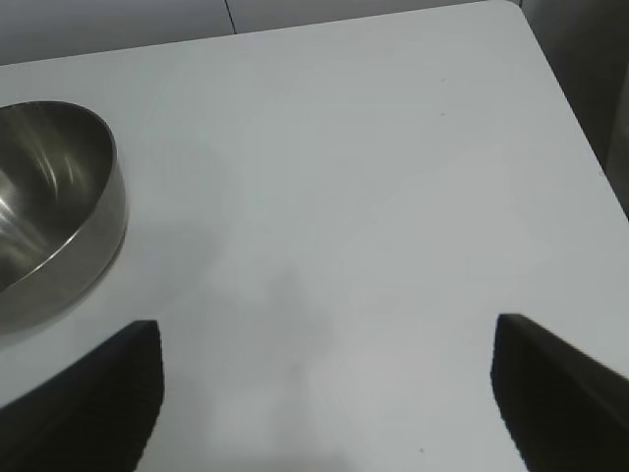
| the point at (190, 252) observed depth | 17.1 inches. |
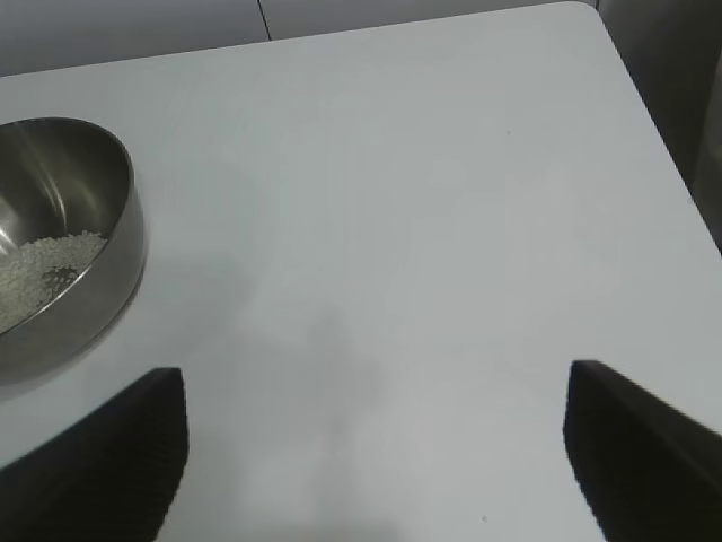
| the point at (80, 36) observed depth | 26.7 inches. |
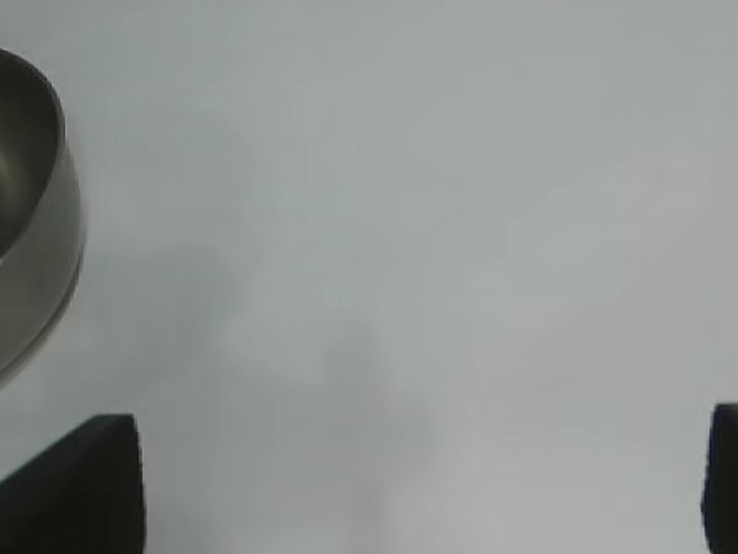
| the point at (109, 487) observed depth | 4.4 inches. |
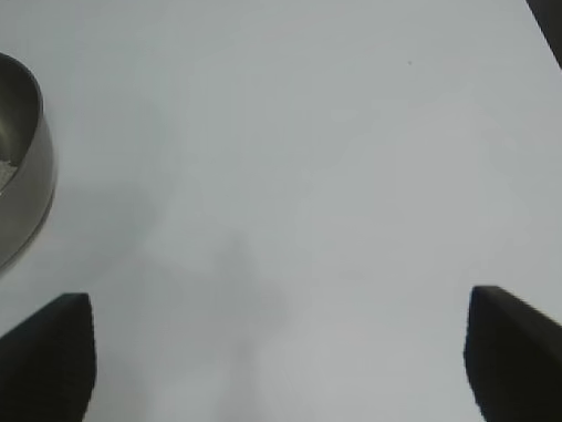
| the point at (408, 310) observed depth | 14.2 inches. |
